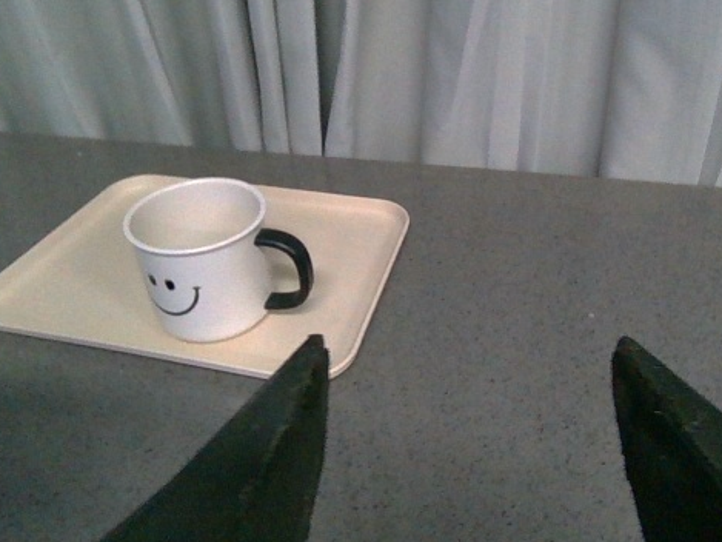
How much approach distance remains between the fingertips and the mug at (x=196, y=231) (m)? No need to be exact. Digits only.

0.33

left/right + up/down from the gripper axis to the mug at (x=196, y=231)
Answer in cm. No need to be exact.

18 to the left, then 18 down

